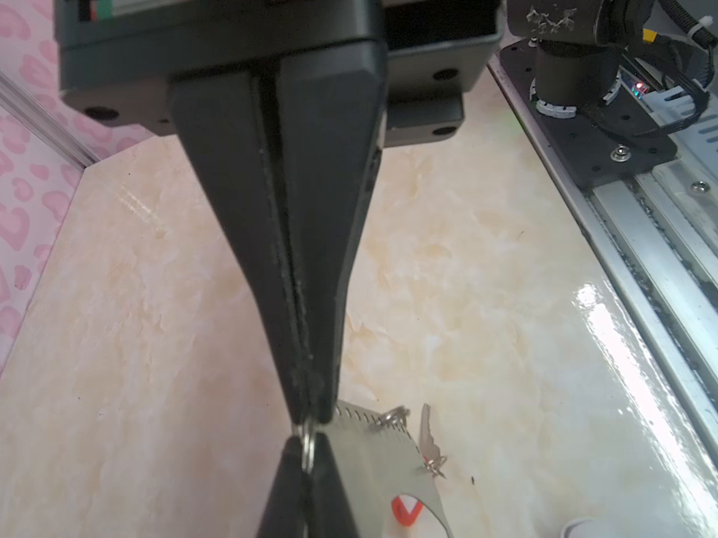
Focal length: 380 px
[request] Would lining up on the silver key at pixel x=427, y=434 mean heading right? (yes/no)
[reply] Yes
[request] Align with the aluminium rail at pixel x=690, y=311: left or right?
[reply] Confirmed: right.
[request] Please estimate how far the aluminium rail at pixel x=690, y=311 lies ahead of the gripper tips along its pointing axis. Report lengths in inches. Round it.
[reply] I'd say 5 in.
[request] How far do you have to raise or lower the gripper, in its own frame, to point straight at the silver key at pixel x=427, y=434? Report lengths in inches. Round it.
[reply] The TCP, moving up or down in gripper coordinates to center on the silver key at pixel x=427, y=434, needs to go 6 in down.
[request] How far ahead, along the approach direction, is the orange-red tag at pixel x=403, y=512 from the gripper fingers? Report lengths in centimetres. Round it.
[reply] It's 9 cm.
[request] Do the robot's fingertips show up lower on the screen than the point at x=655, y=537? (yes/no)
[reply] No.
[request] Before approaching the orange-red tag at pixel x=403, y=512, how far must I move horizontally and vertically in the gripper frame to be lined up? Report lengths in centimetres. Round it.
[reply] Go 7 cm to the right and 18 cm down.
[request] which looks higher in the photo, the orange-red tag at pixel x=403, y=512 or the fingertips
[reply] The fingertips are higher in the photo.
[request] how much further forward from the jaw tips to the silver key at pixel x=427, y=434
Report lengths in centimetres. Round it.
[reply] 12 cm ahead.
